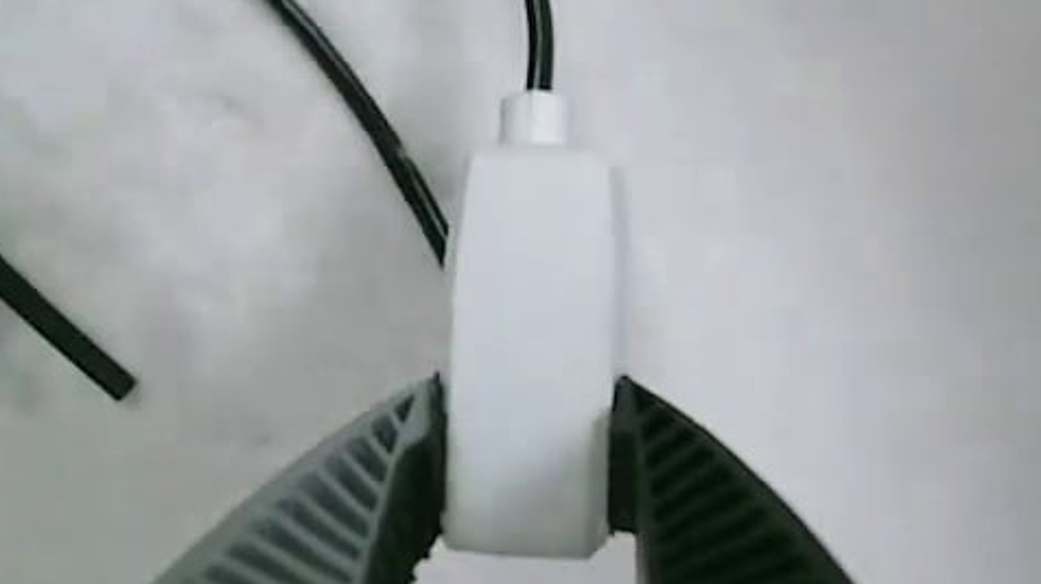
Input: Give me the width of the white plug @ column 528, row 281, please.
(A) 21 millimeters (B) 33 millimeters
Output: (A)
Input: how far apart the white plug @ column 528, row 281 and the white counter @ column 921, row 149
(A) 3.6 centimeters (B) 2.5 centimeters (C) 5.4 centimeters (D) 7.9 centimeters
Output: (D)
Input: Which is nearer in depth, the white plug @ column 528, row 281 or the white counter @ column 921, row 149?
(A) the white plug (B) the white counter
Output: (A)
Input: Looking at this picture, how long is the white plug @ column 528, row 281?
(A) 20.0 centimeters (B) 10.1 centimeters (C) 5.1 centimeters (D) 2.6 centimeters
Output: (C)
